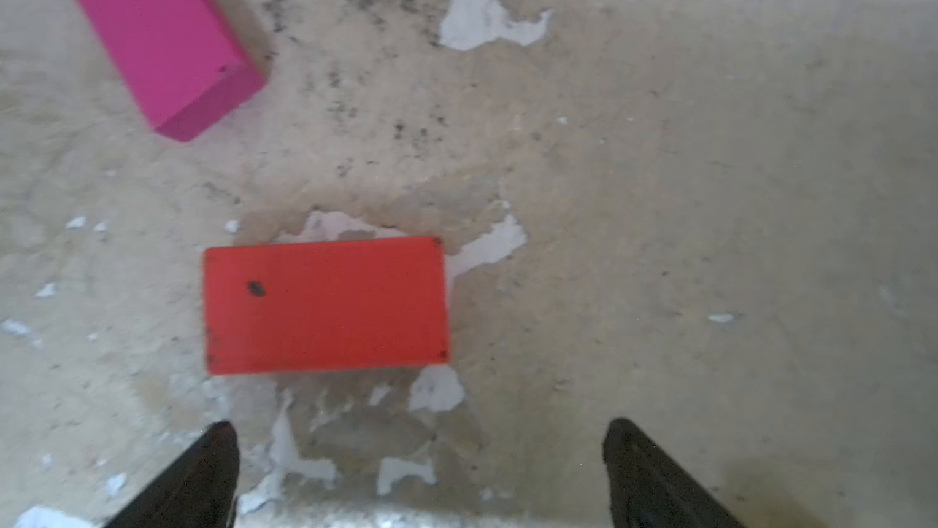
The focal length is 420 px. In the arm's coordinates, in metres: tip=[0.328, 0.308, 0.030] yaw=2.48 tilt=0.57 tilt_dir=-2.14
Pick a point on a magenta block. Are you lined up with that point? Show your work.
Magenta block: at (153, 7)
Where the gripper would land: (417, 417)
Offset right in the image ≈ -0.067 m
Offset up in the image ≈ 0.100 m
Image right, in the arm's axes = (cos(yaw), sin(yaw)) = (cos(2.48), sin(2.48)) = (-0.789, 0.614)
Image up, in the arm's axes = (-sin(yaw), cos(yaw)) = (-0.614, -0.789)
Move = offset right * image right + offset up * image up = -0.067 * (-0.789, 0.614) + 0.100 * (-0.614, -0.789) = (-0.009, -0.120) m
New position = tip + move = (0.328, 0.308) + (-0.009, -0.120) = (0.319, 0.188) m
Length of the move = sqrt((-0.009)^2 + (-0.120)^2) = 0.120 m
Lined up (within 0.02 m)? 0.120 >= 0.02, so no
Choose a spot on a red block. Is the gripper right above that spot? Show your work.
Red block: at (326, 305)
Where the gripper would land: (417, 417)
Offset right in the image ≈ -0.022 m
Offset up in the image ≈ 0.030 m
Image right, in the arm's axes = (cos(yaw), sin(yaw)) = (cos(2.48), sin(2.48)) = (-0.789, 0.614)
Image up, in the arm's axes = (-sin(yaw), cos(yaw)) = (-0.614, -0.789)
Move = offset right * image right + offset up * image up = -0.022 * (-0.789, 0.614) + 0.030 * (-0.614, -0.789) = (-0.001, -0.037) m
New position = tip + move = (0.328, 0.308) + (-0.001, -0.037) = (0.327, 0.271) m
Length of the move = sqrt((-0.001)^2 + (-0.037)^2) = 0.037 m
Lined up (within 0.02 m)? 0.037 >= 0.02, so no
